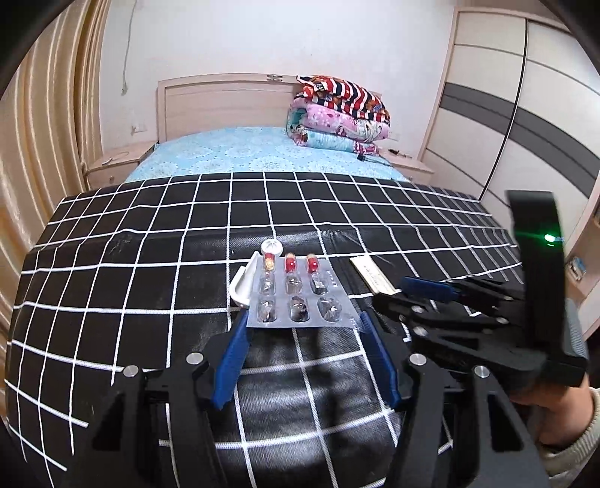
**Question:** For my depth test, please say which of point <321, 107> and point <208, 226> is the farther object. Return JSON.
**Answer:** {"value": "point <321, 107>"}

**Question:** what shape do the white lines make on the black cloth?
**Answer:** a grid of squares

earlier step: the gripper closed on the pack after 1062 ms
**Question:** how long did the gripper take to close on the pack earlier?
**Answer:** it took 1062 ms.

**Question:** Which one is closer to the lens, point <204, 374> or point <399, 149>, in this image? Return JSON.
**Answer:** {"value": "point <204, 374>"}

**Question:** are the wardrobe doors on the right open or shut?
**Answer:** they look shut.

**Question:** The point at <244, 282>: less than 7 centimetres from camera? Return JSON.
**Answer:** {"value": false}

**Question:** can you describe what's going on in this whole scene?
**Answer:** a gripper with blue pads is holding up a blister pack with some red capsules in it, over a black cloth with white lines. a hand is holding another black device on the right. behind that is a bedroom with a bed, a pile of colourful bedding, curtains and a wardrobe.

